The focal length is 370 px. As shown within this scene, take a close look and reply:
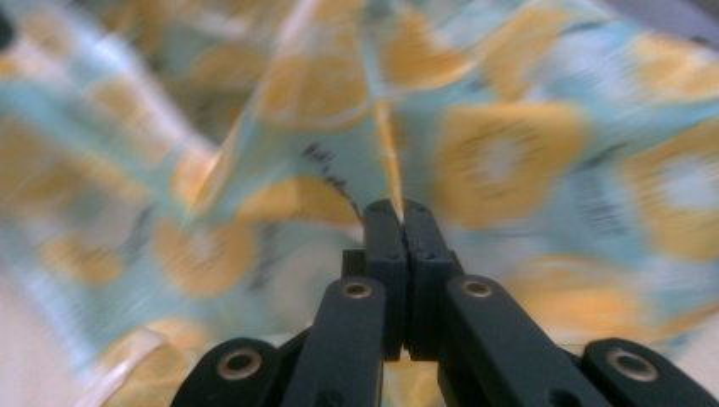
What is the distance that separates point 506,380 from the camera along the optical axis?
0.050 metres

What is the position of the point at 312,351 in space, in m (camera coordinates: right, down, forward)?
(-0.007, 0.022, 0.054)

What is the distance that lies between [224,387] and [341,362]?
0.057ft

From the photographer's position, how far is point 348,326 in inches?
2.37

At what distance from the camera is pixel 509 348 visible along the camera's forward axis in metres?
0.055

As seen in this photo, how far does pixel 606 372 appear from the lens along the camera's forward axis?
5.2 centimetres

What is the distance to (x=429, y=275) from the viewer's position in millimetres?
80

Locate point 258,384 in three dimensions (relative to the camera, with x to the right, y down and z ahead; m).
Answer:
(-0.015, 0.026, 0.054)

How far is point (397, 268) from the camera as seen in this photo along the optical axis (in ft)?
0.263

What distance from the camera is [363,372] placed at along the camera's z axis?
0.171 ft

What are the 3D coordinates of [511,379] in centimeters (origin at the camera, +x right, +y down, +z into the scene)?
(2.1, 2.4, 5.0)

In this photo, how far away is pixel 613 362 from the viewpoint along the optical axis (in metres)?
0.053

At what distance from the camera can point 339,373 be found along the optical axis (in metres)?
0.052
